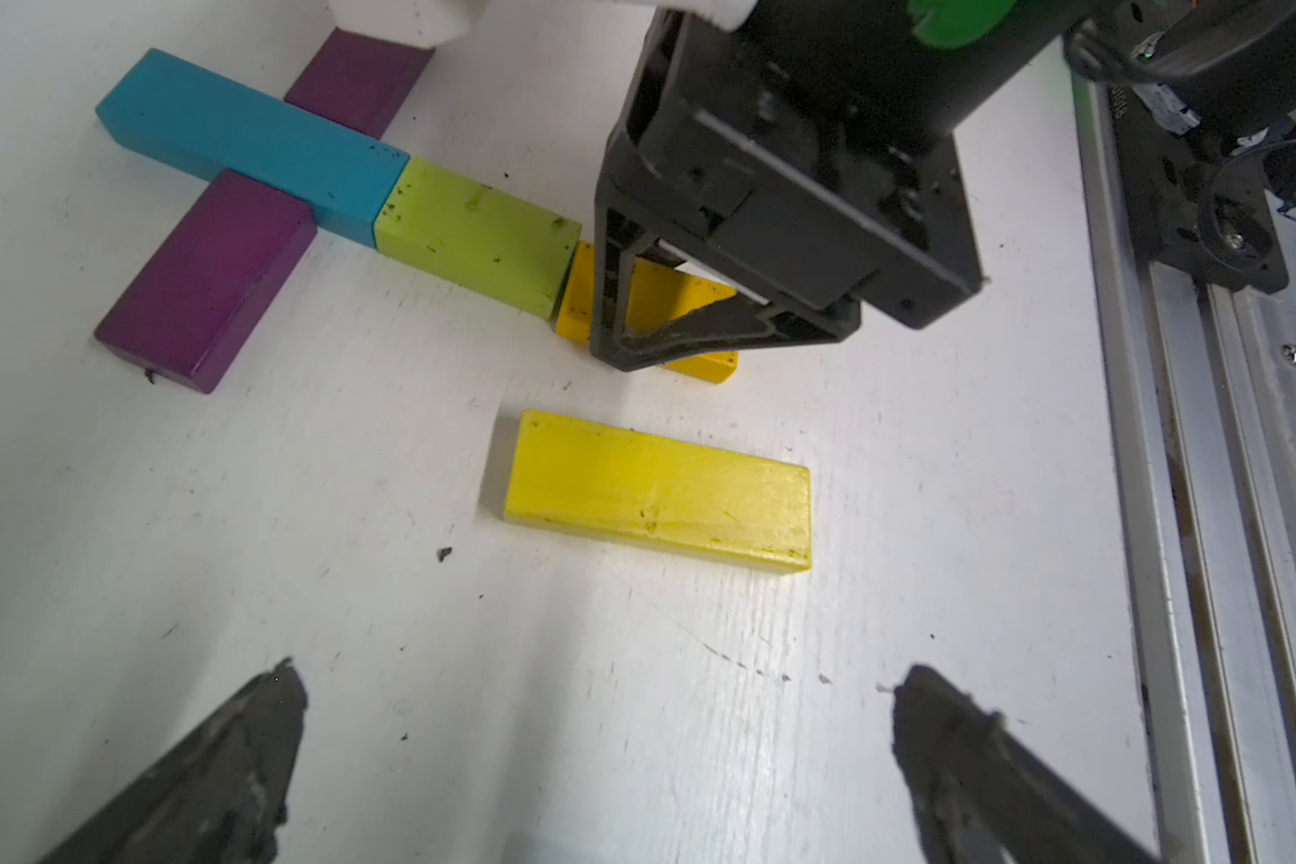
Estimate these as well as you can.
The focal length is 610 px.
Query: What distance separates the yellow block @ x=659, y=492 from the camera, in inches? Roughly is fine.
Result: ~7 inches
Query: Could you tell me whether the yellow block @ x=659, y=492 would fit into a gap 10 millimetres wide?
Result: no
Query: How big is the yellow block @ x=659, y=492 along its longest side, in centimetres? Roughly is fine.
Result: ~10 centimetres
